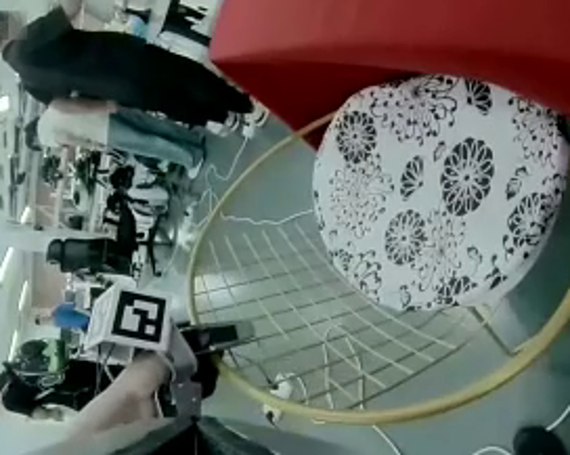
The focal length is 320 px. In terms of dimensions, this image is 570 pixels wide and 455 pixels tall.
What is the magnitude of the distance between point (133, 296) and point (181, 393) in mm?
128

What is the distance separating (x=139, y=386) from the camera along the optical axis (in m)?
0.292

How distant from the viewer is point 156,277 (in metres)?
2.972

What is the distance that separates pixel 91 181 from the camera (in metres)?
2.885

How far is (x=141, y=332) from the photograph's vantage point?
0.981 feet

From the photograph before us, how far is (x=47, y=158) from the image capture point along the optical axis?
2.783 m

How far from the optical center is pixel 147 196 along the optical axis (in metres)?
2.911

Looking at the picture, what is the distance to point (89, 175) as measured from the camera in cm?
287.2

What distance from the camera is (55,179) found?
286.8 centimetres

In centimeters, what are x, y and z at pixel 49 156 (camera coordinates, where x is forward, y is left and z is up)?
(278.4, 247.5, 85.0)

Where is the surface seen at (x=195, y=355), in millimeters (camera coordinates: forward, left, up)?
(347, 102, -153)

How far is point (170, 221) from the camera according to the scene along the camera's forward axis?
3.009m

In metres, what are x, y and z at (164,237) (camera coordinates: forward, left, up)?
(3.014, 1.198, -0.093)
